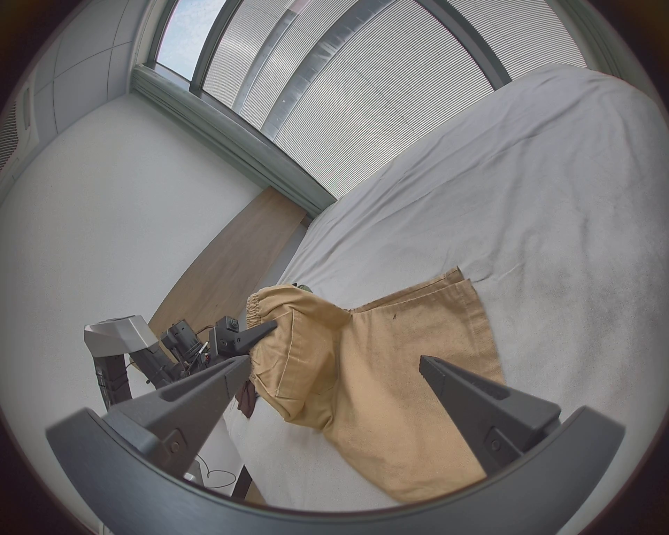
Given pixel x=192, y=150 and pixel x=414, y=275, return the one farther from the camera.
pixel x=192, y=150
From this vantage point, how far off is pixel x=178, y=205, in metres? Digits only.
0.914
If you measured straight from pixel x=178, y=205 to pixel x=381, y=214 with a ruler, what would you get, in metres? Digits only.
1.245
For pixel x=317, y=165 and pixel x=381, y=214, whose distance to the camera is larger?
pixel x=317, y=165
From this vantage point, how far off is pixel x=387, y=431, in metres? Digits only.
0.175
please estimate depth for pixel x=469, y=129
[metres] Digits only.
0.448
For the log: distance between pixel x=469, y=129 and pixel x=414, y=275, in metres? Digits only.
0.631
